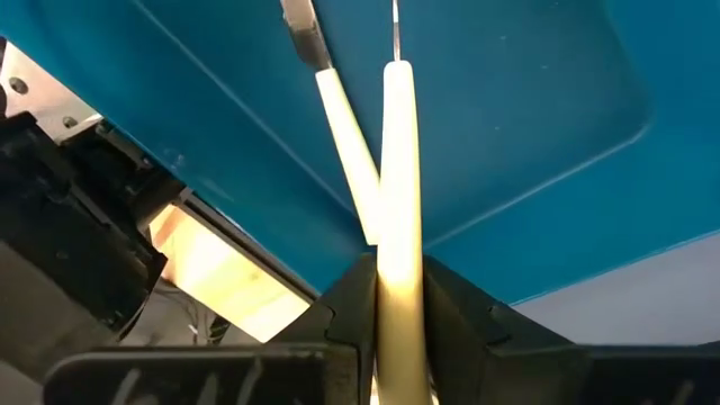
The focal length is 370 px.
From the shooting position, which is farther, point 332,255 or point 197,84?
point 332,255

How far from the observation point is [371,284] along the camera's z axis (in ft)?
0.27

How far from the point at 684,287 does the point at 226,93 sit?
0.31 metres

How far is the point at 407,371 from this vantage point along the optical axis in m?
0.08

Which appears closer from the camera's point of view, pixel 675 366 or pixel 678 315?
pixel 675 366

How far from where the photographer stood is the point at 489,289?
7.28 inches

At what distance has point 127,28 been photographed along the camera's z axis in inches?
6.78

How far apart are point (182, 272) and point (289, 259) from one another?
15.6 centimetres

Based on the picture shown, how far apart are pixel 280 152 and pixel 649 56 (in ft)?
0.60

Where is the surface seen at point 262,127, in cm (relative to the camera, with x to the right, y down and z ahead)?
(-5.8, -4.5, 20.8)

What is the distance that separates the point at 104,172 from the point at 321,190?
0.365ft

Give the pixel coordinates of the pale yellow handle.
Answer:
(401, 264)

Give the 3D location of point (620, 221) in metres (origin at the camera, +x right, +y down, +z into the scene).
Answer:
(0.113, 0.007, 0.158)

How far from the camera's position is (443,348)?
0.08 m

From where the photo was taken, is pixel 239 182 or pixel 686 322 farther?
pixel 686 322

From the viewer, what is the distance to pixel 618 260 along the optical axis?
0.489 feet

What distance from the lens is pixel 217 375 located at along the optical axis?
1.37 inches

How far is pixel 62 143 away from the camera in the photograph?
14.9 centimetres
